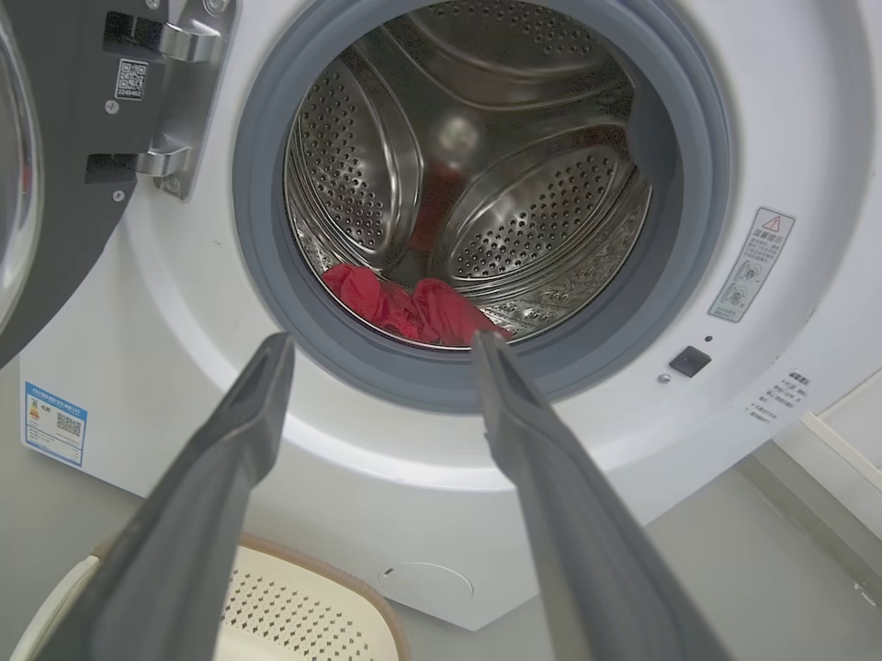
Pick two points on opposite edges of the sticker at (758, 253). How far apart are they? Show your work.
Real span ≈ 8.0 cm
Edges: (726, 319), (778, 213)
Apparent span = √((778 - 726)² + (319 - 213)²) = 118 px
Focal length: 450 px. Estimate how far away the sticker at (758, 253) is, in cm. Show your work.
Depth = focal length × real span / apparent span = 450 × 8.0 / 118 = 30.5 cm
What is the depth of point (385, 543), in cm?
50.0
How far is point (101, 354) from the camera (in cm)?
40.9
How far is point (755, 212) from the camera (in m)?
0.287
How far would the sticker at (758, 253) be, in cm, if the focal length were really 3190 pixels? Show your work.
Depth = focal length × real span / apparent span = 3190 × 8.0 / 118 = 216.3 cm
